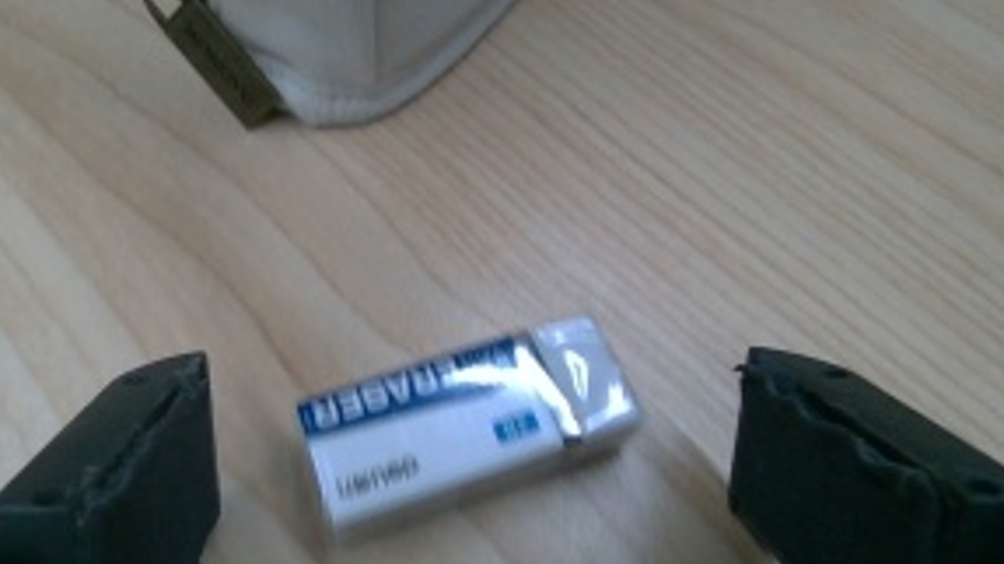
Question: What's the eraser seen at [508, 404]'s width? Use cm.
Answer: 1.8 centimetres.

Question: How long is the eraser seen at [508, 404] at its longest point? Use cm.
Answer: 4.4 centimetres.

